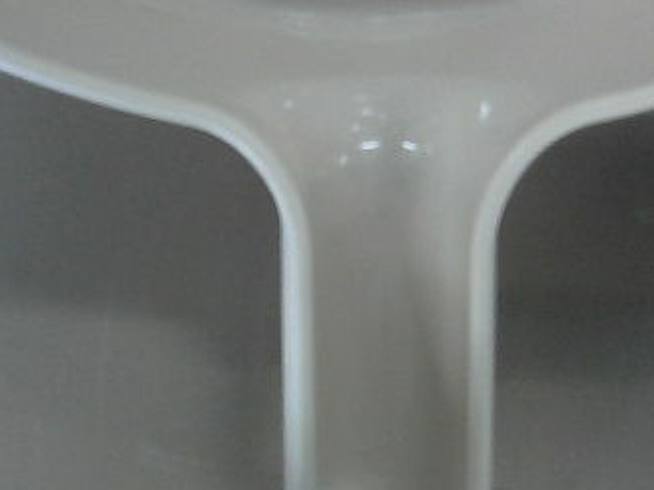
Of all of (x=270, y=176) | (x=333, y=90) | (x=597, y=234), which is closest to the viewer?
(x=270, y=176)

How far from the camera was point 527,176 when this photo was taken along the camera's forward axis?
0.196 meters

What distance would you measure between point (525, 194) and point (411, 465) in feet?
0.228

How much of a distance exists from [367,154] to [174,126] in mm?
47

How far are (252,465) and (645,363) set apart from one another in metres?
0.092

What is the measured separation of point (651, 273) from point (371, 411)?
80mm

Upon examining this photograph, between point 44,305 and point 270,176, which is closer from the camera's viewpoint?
point 270,176

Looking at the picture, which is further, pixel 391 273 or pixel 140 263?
pixel 140 263

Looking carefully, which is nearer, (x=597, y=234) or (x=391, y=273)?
(x=391, y=273)

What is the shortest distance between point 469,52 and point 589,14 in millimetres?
24

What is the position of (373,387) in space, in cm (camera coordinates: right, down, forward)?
(0.8, 2.4, 15.7)

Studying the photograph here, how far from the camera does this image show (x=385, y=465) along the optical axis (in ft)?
0.507

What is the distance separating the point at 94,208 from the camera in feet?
0.649

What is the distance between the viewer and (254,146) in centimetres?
14.8

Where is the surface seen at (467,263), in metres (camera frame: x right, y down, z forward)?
(0.023, 0.003, 0.152)

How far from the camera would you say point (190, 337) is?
0.206 metres

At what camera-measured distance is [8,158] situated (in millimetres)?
195

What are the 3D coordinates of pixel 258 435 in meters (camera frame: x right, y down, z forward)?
(-0.016, 0.044, 0.212)

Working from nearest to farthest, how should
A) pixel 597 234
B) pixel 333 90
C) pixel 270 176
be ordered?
pixel 270 176, pixel 333 90, pixel 597 234

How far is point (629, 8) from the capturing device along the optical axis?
18.0 centimetres

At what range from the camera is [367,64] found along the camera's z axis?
182mm

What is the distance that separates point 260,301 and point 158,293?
2.2 centimetres

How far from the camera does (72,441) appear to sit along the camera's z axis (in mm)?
213
